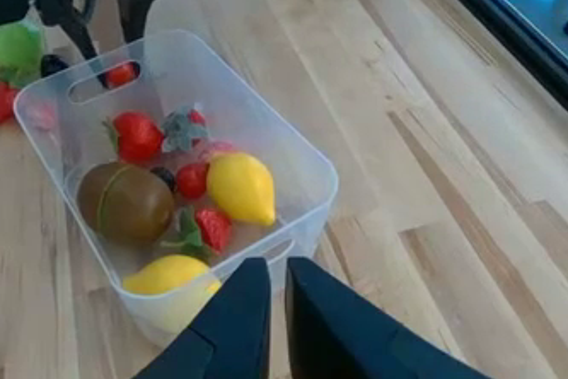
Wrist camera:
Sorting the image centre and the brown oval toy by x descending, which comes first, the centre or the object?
the centre
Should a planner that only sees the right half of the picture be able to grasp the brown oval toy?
no
